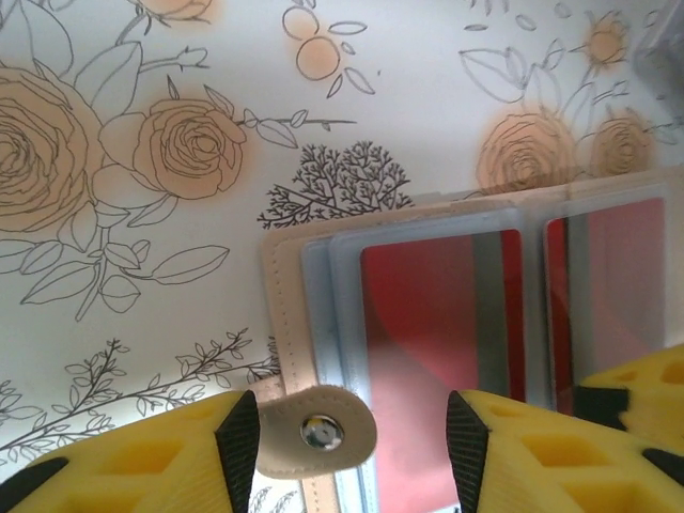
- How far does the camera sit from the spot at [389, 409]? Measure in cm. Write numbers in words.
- Twelve centimetres
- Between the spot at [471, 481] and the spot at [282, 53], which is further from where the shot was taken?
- The spot at [282, 53]
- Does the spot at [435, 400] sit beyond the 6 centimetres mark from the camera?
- Yes
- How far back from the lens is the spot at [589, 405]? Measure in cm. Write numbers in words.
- Thirteen centimetres
